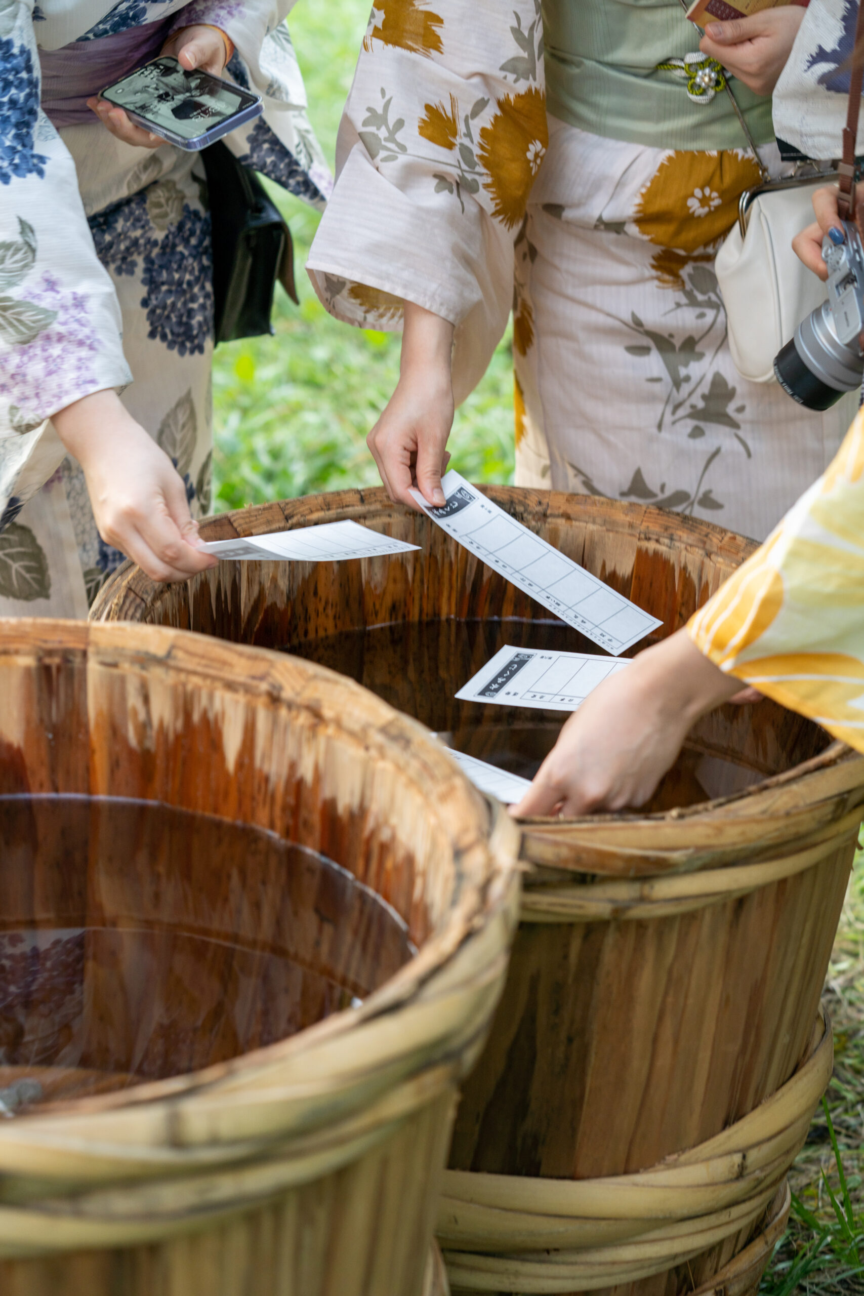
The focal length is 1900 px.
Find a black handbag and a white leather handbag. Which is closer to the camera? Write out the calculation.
Black handbag: pixel (245, 248), depth ≈ 197.3 cm
White leather handbag: pixel (767, 272), depth ≈ 174.8 cm
Comparison: 174.8 < 197.3
Closer to the camera: white leather handbag
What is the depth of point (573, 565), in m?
1.738
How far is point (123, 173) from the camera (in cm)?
181.3
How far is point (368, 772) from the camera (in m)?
1.238
